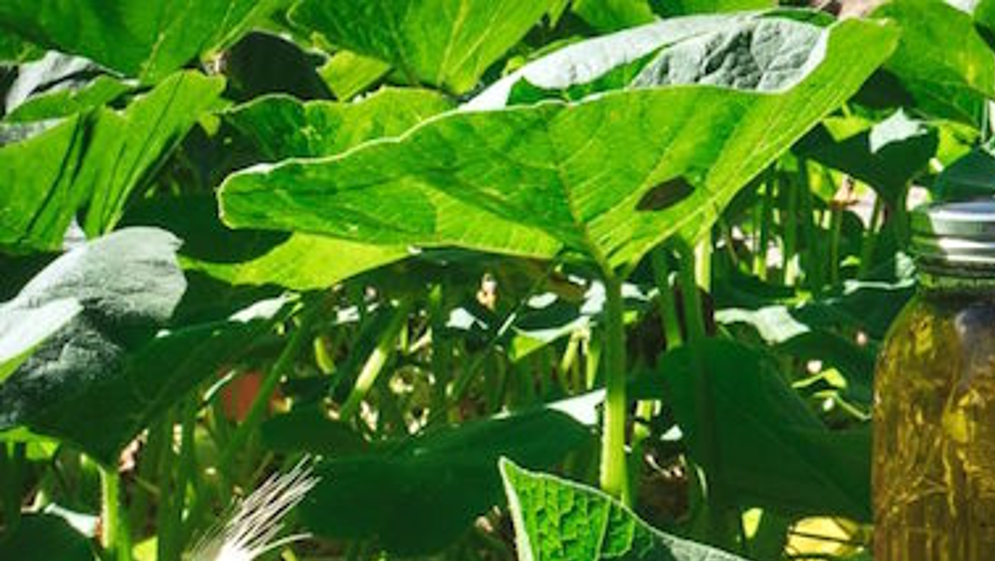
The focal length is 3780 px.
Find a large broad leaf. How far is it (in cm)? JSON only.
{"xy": [580, 156], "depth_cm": 135.1}
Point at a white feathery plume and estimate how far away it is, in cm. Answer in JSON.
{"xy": [232, 559], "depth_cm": 129.7}
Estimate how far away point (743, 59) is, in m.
1.411
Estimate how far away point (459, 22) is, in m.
1.633
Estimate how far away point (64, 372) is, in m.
1.288
